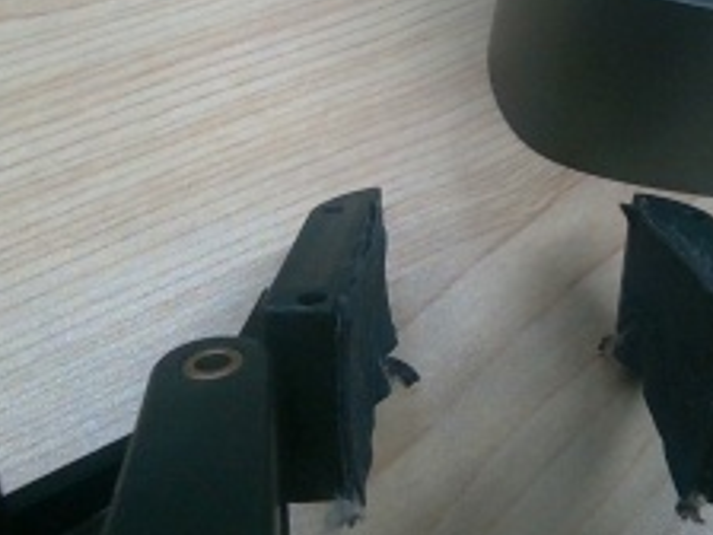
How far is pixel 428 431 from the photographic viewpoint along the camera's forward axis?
0.102 m

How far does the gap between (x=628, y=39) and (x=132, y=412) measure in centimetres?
8.9

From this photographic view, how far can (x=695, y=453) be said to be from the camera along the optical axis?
72 millimetres

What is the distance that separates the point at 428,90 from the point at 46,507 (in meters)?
0.095

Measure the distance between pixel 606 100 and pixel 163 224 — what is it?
0.250ft

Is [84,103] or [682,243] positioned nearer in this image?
[682,243]

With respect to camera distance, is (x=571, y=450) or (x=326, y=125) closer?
(x=571, y=450)

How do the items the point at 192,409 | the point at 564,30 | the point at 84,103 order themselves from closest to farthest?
the point at 192,409, the point at 564,30, the point at 84,103

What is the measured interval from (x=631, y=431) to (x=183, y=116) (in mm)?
96

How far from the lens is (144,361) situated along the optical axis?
112 mm

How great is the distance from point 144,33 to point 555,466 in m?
0.114

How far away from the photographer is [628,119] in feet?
0.339

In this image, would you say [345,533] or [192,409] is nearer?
[192,409]

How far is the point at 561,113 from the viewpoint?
0.360 feet

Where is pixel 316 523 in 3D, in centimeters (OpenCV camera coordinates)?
(-0.5, 3.5, 9.8)

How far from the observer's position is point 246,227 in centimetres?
12.1

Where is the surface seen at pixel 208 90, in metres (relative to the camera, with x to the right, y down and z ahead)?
(-0.028, -0.034, 0.136)

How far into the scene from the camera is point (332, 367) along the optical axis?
0.234 ft

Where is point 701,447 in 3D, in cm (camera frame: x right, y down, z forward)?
(3.7, 1.9, 7.0)

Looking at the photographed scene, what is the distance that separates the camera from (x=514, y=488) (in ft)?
0.320

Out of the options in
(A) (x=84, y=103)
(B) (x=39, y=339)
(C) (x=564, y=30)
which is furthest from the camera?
(A) (x=84, y=103)

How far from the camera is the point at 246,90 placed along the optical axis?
0.135m

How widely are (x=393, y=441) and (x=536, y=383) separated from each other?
23 mm
